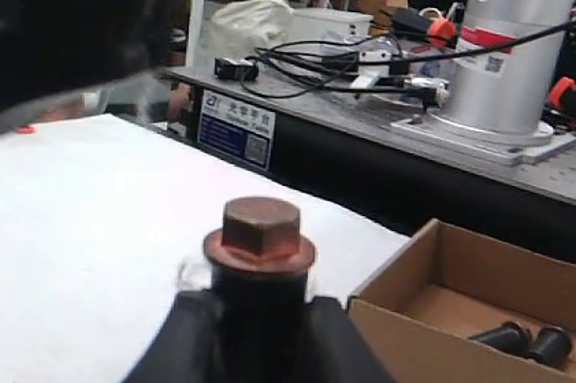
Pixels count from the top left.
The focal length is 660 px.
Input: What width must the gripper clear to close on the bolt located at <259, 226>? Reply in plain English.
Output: The bolt located at <259, 226> is roughly 13 millimetres across.
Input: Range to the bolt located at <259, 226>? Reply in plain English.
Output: In this image, the depth of the bolt located at <259, 226> is roughly 106 millimetres.
